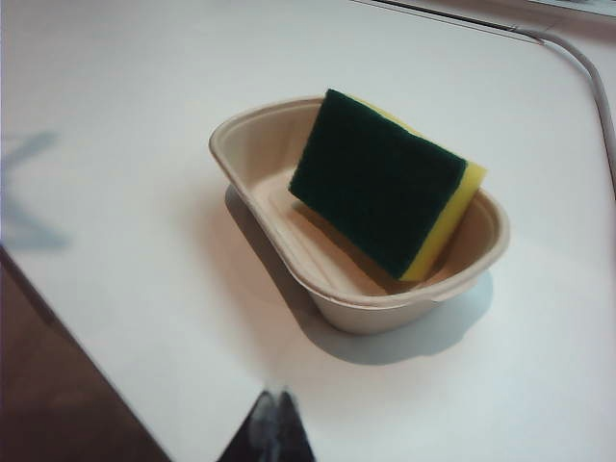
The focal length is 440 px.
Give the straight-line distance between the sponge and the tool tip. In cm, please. approx. 16.1 cm
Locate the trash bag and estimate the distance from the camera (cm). no trash bag visible
